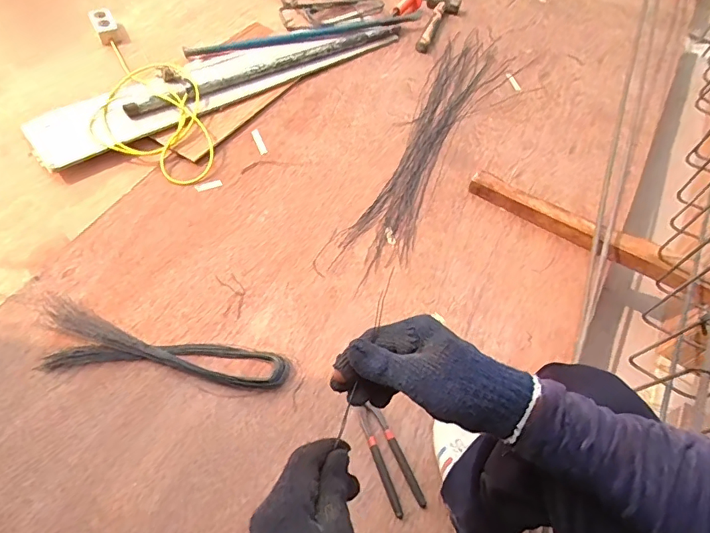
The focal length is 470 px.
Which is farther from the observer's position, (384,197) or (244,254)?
(384,197)

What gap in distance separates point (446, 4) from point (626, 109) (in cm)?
78.0

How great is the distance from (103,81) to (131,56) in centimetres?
13.9

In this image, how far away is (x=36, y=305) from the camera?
90.5 centimetres

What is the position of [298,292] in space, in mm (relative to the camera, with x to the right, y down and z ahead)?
(-117, 54, 976)

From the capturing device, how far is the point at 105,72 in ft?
4.383

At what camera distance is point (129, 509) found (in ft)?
2.425

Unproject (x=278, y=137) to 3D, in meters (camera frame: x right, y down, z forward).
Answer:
(-0.201, -0.340, 1.242)

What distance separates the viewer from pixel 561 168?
1.206m

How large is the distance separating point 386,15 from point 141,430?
1.481 metres

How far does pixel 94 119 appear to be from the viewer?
115.1 centimetres

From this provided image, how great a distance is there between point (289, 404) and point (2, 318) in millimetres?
566

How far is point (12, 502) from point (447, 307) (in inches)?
32.31

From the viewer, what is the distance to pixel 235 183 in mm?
1141

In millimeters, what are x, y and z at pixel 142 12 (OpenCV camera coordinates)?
(-694, -827, 1550)

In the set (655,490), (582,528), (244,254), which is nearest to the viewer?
(655,490)

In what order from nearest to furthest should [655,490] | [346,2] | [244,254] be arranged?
[655,490]
[244,254]
[346,2]

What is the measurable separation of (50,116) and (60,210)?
0.929 ft

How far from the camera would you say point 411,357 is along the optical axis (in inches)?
14.33

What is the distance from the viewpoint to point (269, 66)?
1342 millimetres

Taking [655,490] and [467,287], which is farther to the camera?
[467,287]

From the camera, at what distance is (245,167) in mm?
1171
